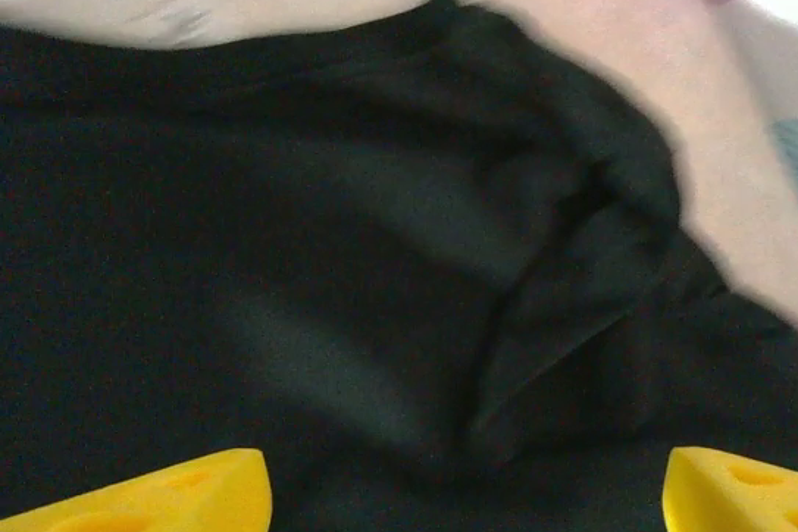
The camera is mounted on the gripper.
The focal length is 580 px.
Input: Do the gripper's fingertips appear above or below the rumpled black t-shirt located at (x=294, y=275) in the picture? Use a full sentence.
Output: In the picture, the gripper's fingertips are below the rumpled black t-shirt located at (x=294, y=275).
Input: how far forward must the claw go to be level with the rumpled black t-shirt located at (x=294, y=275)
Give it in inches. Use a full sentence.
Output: Looking down the gripper's axis, the fingertips are behind the rumpled black t-shirt located at (x=294, y=275) by 5.8 inches.
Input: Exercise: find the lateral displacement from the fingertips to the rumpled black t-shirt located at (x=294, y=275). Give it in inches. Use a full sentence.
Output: The lateral shift required before the jaws line up with the rumpled black t-shirt located at (x=294, y=275) is 2.8 inches left.
